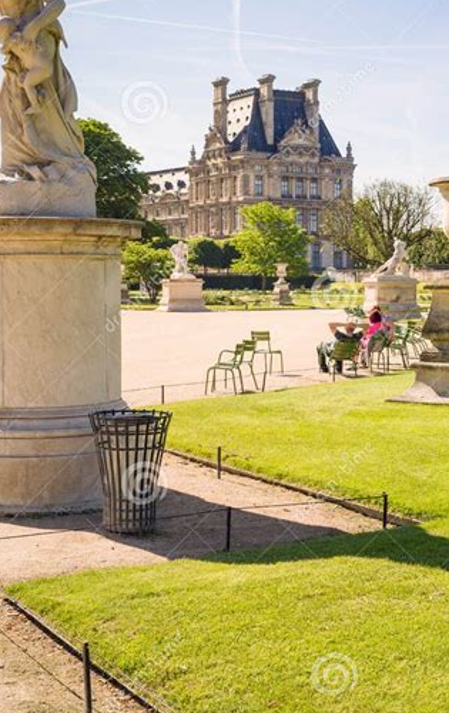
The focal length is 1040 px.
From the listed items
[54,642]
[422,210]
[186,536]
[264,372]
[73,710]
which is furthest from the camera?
[422,210]

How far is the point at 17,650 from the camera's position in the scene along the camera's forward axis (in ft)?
17.3

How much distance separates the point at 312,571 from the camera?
20.6 feet

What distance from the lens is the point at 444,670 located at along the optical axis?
471 centimetres

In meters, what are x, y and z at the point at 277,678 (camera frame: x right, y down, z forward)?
(0.24, 1.45, 4.66)

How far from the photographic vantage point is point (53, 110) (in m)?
8.79

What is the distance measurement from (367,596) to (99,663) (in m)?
1.58

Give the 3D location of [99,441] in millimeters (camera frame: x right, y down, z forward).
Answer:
(-921, 623, 7658)

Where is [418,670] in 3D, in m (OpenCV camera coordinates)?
(0.89, 1.44, 4.71)

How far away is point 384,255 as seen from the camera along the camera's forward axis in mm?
75120

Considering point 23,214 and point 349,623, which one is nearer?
point 349,623

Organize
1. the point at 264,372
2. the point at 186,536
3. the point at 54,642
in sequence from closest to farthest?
the point at 54,642
the point at 186,536
the point at 264,372

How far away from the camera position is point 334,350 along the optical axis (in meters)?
17.9

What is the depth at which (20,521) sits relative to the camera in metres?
8.08

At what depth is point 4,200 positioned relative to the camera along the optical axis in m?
8.61

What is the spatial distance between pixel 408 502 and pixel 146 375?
34.6ft

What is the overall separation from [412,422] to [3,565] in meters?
6.34

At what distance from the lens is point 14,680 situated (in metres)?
4.90

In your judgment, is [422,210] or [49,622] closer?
[49,622]

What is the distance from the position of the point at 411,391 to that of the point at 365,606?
8.80m

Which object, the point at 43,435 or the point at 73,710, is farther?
the point at 43,435

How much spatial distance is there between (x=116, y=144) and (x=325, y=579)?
65027mm

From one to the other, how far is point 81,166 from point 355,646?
5.24 meters
